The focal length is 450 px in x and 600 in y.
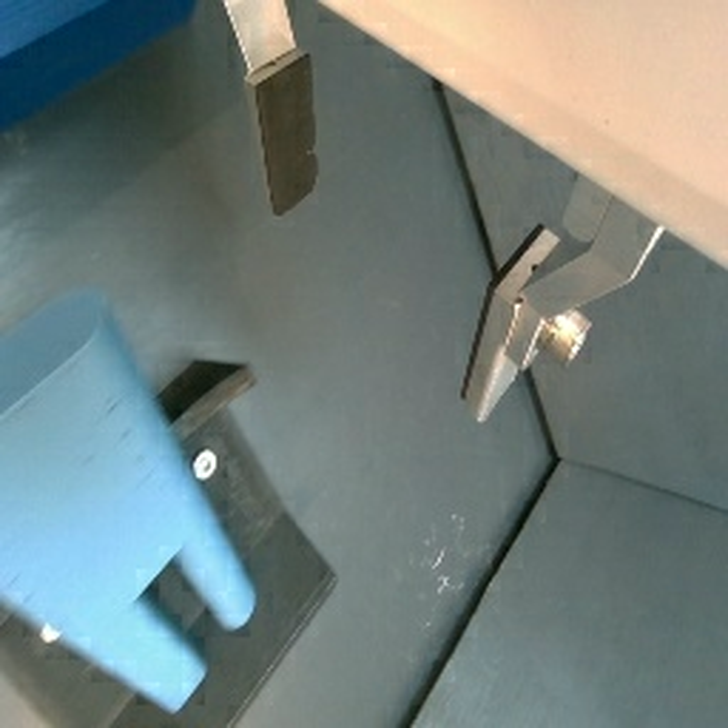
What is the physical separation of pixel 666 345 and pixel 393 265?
0.213 meters

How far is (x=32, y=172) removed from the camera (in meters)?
0.184

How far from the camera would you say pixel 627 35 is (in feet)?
0.212

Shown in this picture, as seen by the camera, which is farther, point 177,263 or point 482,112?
point 482,112

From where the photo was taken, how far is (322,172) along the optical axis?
25.8 centimetres

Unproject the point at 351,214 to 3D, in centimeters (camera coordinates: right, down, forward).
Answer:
(-0.3, -6.8, 26.9)

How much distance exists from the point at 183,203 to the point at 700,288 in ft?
1.116

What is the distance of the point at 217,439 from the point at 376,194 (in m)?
0.148

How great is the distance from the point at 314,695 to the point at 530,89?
10.47 inches

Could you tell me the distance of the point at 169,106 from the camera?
0.212m

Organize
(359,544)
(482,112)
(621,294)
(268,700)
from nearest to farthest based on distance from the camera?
(268,700) → (359,544) → (482,112) → (621,294)

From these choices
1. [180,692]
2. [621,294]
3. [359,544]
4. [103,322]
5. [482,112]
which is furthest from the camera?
[621,294]

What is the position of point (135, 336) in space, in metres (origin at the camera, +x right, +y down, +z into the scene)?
(-0.103, -0.009, 0.206)

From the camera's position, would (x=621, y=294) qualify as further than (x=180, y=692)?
Yes

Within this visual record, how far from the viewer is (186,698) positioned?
0.198m

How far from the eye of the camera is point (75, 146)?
19.2 centimetres

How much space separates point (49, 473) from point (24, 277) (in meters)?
0.110

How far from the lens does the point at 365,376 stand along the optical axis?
0.277m

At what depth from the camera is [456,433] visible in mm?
321

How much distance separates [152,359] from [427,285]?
7.00 inches

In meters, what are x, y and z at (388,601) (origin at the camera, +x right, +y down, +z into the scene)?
(0.021, 0.117, 0.290)

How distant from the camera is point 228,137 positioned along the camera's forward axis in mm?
228

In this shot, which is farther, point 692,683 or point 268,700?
point 692,683
